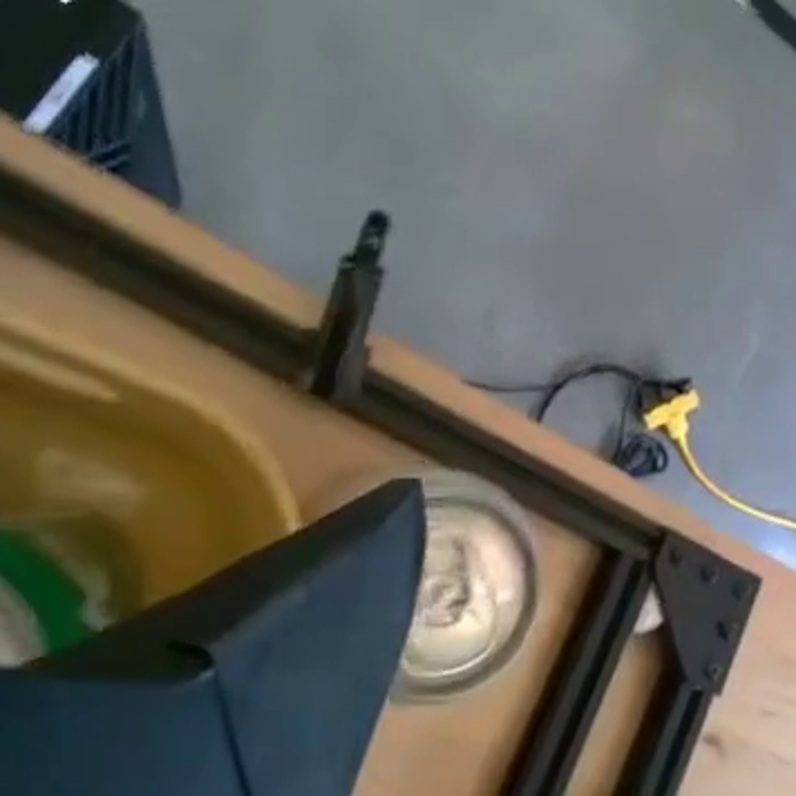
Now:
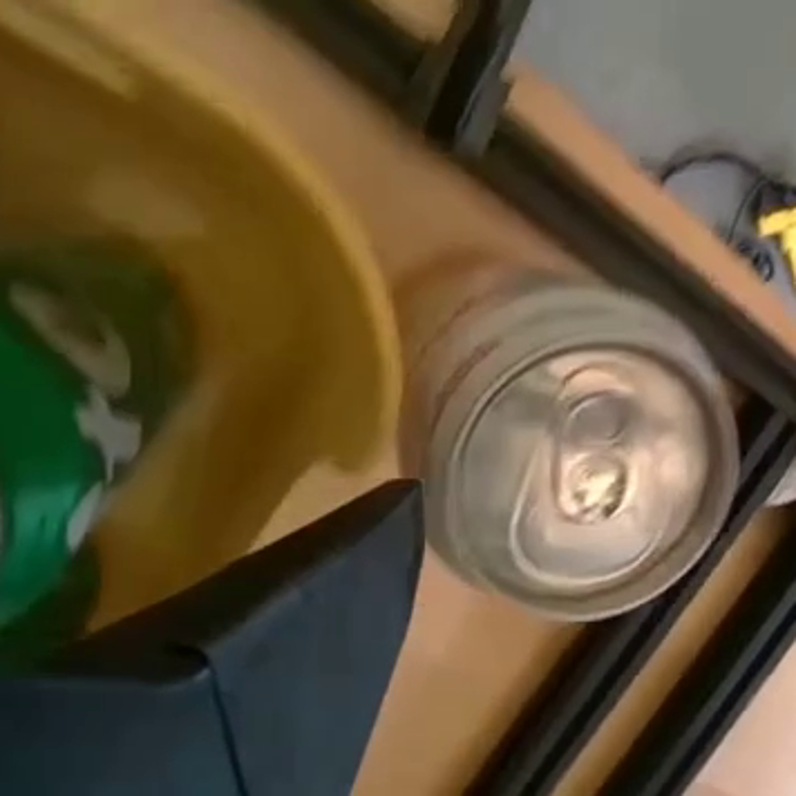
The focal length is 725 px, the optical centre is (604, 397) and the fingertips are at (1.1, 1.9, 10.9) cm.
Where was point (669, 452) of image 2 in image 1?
[494, 572]
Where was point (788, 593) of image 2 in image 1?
[673, 710]
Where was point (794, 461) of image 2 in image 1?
[650, 593]
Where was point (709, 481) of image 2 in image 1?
[529, 594]
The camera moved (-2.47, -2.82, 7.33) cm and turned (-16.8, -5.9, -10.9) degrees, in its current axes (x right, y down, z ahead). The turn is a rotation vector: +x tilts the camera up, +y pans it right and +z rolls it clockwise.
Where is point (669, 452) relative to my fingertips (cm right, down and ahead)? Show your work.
Match in image 1: (494, 572)
Lens distortion: small
Without the rotation = (494, 572) rotated by (16.8, 5.9, 10.9) degrees = (561, 340)
Parallax in y = 340 - 452 = -112 px
Pixels from centre = 340 - 397 = -57 px
Depth = (focal length * move down - pixels from centre * move ahead) / parallax = (725 * (-2.82) - (-57) * 7.33) / (-112) = (-2044.5 - (-417.81)) / (-112) = -1626.69 / (-112) = 14.5 cm
Right of the camera = (x - centre x) * depth / focal length = (669 - 604) * 14.5 / 725 = 1.3 cm
Down from the camera = (y - centre y) * depth / focal length = (452 - 397) * 14.5 / 725 = 1.1 cm
From the fingertips = (right, down, depth) - fingertips = (1.3, 1.1, 14.5) - (1.1, 1.9, 10.9) = (0.2, -0.8, 3.6) cm
Is that point where the fingertips would close? no
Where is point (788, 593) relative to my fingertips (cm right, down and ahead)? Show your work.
Match in image 1: (673, 710)
Lens distortion: small
Without the rotation = (673, 710) rotated by (16.8, 5.9, 10.9) degrees = (704, 497)
Parallax in y = 497 - 593 = -96 px
Pixels from centre = 497 - 397 = 100 px
Depth = (focal length * move down - pixels from centre * move ahead) / parallax = (725 * (-2.82) - 100 * 7.33) / (-96) = (-2044.5 - 733) / (-96) = -2777.5 / (-96) = 28.9 cm
Right of the camera = (x - centre x) * depth / focal length = (788 - 604) * 28.9 / 725 = 7.3 cm
Down from the camera = (y - centre y) * depth / focal length = (593 - 397) * 28.9 / 725 = 7.8 cm
From the fingertips = (right, down, depth) - fingertips = (7.3, 7.8, 28.9) - (1.1, 1.9, 10.9) = (6.2, 5.9, 18.0) cm
Is that point where the fingertips would close? no
